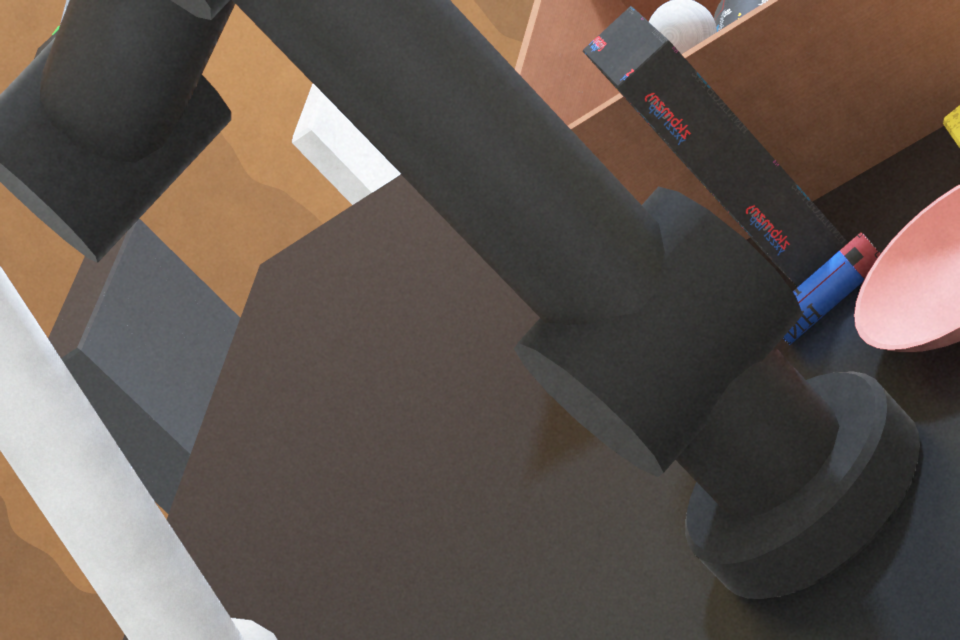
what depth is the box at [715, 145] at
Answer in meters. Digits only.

1.59

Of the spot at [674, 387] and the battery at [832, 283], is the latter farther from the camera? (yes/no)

Yes.

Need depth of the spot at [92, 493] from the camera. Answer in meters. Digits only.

1.41

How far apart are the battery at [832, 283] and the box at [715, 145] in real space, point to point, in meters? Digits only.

0.10

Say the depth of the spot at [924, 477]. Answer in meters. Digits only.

1.43

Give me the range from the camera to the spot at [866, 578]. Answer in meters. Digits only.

1.40

